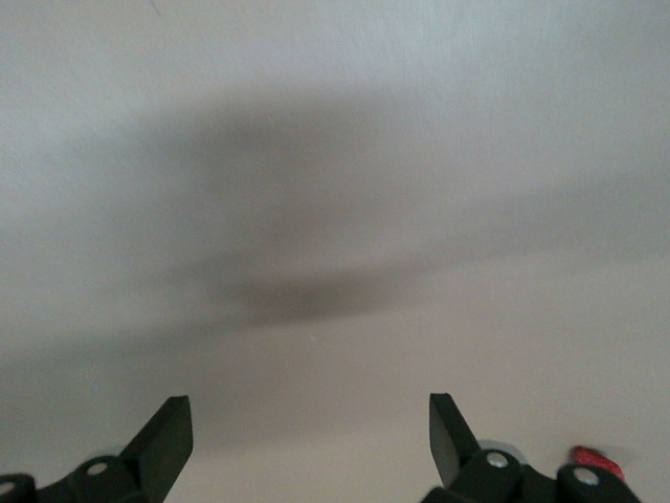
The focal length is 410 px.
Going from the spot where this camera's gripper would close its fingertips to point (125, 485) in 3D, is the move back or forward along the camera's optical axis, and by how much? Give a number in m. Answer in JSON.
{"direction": "back", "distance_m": 0.068}

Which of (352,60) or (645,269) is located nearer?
(352,60)

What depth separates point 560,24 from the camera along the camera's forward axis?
201 millimetres

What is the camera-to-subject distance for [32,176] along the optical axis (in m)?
0.243

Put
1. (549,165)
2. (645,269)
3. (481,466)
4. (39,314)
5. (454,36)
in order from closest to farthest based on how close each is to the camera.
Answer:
(481,466) < (454,36) < (549,165) < (645,269) < (39,314)

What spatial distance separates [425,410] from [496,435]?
62 mm

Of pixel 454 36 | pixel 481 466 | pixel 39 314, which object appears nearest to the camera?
pixel 481 466

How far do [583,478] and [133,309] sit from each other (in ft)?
0.890

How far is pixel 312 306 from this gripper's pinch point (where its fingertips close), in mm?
110

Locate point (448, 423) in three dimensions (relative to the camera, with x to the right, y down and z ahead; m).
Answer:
(0.034, 0.052, 0.124)

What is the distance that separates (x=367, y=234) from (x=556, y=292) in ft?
0.422

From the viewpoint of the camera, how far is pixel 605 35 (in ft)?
0.661

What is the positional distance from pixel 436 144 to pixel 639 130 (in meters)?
0.110

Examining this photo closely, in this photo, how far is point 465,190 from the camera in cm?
23.6

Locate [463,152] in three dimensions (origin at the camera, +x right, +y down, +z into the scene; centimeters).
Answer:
(7.1, -5.7, 22.8)

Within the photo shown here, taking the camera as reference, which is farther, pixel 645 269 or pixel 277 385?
pixel 277 385

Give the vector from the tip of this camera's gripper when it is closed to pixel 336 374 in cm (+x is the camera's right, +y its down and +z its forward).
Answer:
(1.0, 2.8, 12.9)

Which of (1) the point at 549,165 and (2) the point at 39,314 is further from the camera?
(2) the point at 39,314

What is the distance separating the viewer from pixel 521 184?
233 millimetres

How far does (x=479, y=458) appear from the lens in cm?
10.5

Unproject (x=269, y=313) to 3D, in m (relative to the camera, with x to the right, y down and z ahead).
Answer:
(-0.046, 0.041, 0.275)

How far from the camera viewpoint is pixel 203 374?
0.298m

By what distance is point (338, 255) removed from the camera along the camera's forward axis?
10.06 inches

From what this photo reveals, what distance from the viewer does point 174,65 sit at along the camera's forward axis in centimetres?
21.5

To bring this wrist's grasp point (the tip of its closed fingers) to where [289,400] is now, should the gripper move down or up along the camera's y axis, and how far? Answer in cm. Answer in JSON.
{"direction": "down", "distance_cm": 5.2}

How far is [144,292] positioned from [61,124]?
0.113 meters

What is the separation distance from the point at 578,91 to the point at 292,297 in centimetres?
20.3
